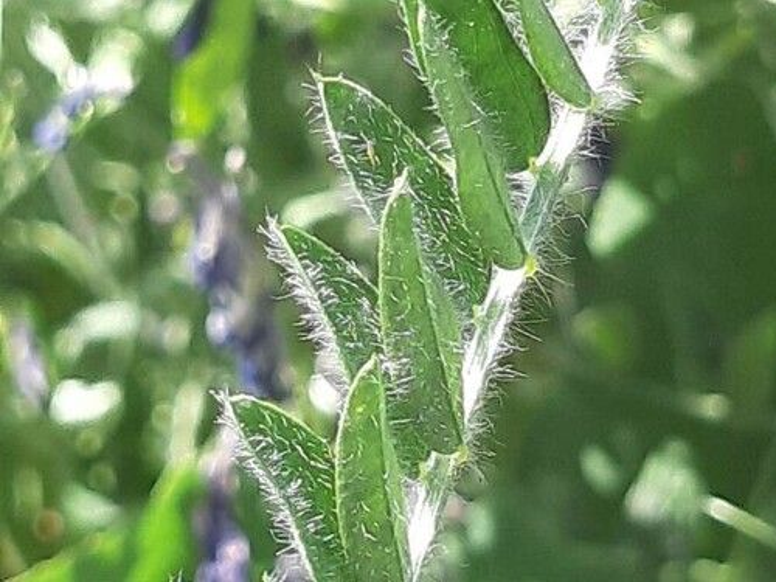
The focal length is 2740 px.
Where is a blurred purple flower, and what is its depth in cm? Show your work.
Position in the image: (235, 295)
Endpoints: (205, 194), (266, 396)
Span in pixels = sqrt((266 - 205)^2 + (396 - 194)^2) = 211 px
Actual span: about 1.5 cm
Distance from the camera = focal length * actual span / span in pixels = 2740 * 1.5 / 211 = 19.5 cm
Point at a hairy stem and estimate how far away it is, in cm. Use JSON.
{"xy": [557, 160], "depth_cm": 12.0}
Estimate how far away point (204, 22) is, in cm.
20.0
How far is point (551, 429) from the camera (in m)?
0.215
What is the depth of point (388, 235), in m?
0.107
